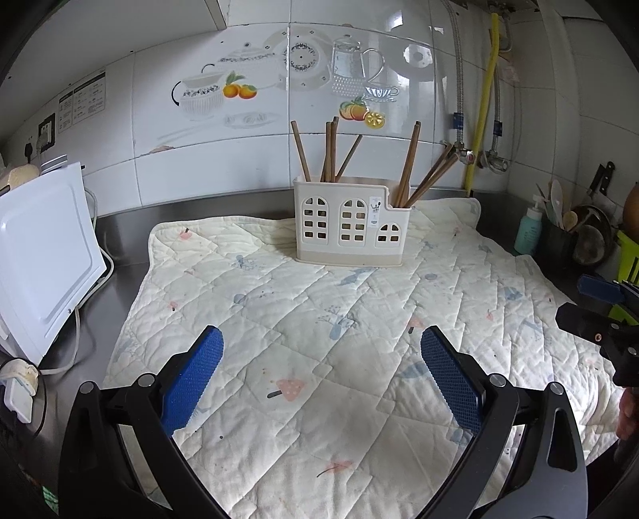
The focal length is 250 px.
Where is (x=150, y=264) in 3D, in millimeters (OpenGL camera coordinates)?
(-351, -13, -416)

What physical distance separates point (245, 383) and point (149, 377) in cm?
17.4

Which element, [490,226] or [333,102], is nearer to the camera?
[333,102]

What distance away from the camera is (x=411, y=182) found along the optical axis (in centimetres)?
52.7

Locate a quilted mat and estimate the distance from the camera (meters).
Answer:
(303, 339), 0.273 meters

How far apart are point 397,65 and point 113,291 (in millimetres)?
753

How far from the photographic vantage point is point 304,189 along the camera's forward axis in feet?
1.233

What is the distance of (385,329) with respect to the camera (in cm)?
28.7

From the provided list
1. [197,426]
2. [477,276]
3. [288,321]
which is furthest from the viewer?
[477,276]

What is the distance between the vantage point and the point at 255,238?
47.1cm

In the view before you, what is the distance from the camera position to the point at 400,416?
7.20 inches

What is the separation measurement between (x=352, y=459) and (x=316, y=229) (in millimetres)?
334

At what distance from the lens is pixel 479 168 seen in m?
0.537

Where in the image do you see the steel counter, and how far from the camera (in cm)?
[120, 235], 41.8 cm

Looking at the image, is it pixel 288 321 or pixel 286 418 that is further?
pixel 288 321

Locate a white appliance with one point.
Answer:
[44, 255]

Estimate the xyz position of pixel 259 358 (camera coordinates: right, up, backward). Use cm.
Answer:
(-6.7, -10.9, -24.6)

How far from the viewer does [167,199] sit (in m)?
0.428

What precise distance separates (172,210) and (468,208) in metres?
0.688

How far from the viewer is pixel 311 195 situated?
379mm

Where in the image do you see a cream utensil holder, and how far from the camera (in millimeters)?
(351, 223), 392 millimeters
